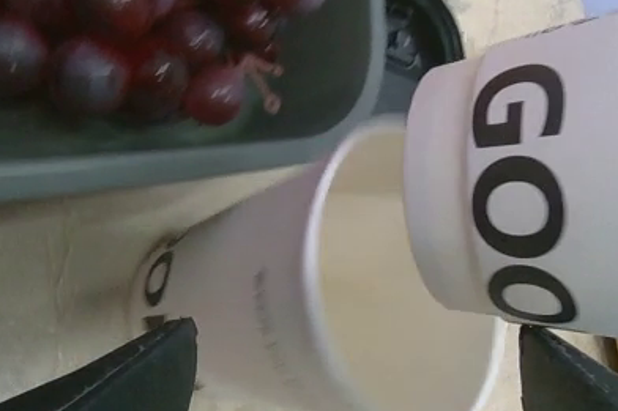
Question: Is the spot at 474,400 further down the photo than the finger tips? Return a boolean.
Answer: True

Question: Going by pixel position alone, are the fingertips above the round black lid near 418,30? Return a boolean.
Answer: False

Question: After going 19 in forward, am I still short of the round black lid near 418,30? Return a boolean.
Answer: False

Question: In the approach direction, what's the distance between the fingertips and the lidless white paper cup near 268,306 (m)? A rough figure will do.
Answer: About 0.01 m

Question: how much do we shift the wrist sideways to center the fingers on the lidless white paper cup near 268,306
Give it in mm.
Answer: Left 22 mm

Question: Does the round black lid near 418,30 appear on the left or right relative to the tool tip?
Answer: Right

